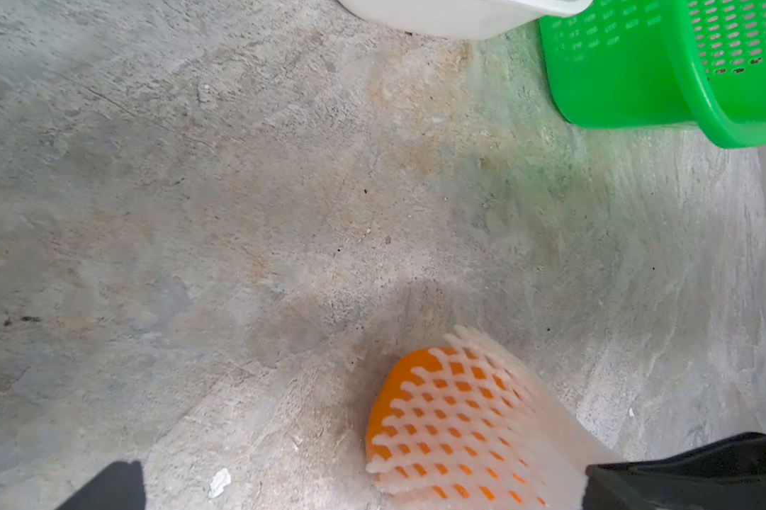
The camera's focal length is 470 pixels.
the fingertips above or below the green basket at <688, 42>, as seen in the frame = below
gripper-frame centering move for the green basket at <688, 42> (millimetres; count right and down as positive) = (155, -51)
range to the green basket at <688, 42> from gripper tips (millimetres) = 240
